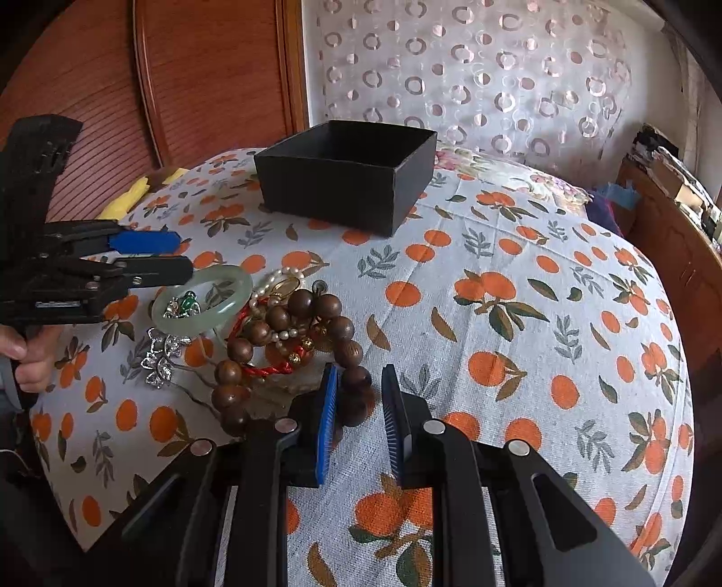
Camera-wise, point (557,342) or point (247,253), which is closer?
Looks like point (557,342).

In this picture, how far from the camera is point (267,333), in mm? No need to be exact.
137 millimeters or so.

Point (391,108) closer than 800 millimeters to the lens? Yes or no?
no

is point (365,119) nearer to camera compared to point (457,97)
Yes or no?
no

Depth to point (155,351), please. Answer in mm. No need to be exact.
Estimated at 144 millimeters.

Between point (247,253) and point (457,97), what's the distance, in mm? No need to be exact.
Roughly 2012 millimeters in a straight line.

